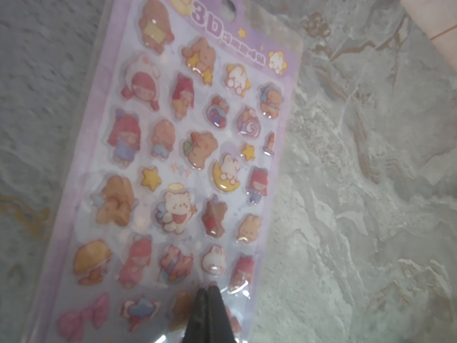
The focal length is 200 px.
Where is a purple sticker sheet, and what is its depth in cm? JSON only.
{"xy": [190, 153], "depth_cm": 9.2}
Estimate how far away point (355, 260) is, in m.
0.143
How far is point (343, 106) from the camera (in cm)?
13.7
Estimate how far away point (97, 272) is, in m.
0.078
